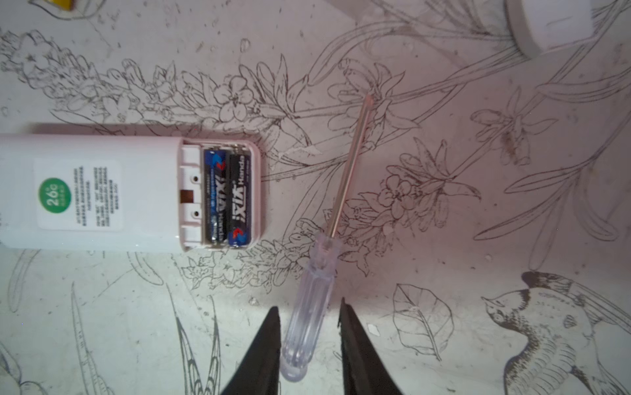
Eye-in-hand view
[request] Can you tell how far the black batteries at (239, 201) is from the camera, in metres? Format: JSON
[reply] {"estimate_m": 0.109}
[request] how far the screwdriver at (321, 252) from the black batteries at (239, 201)
Report lengths in metres. Format: JSON
[reply] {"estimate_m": 0.052}
[request] What depth does the camera see the small remote at (86, 191) at, in metres? Format: JSON
[reply] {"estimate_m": 0.105}
[request] how far away is the screwdriver at (321, 252) from the camera in this shot
Report lengths in metres. Format: JSON
[reply] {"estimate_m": 0.126}
[request] Please report the distance between the lens and the point at (152, 180). Report lengths in metres. Format: JSON
[reply] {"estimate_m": 0.105}
[request] How far are the small remote at (86, 191) and the point at (441, 172) from each other, in metres? Format: JSON
[reply] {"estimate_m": 0.180}
[request] distance from the point at (327, 137) to the point at (514, 307), in metres? Format: JSON
[reply] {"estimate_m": 0.142}
[request] I want to know how far the point at (466, 145) is from the point at (152, 180). Report lengths in metres. Format: JSON
[reply] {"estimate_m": 0.162}
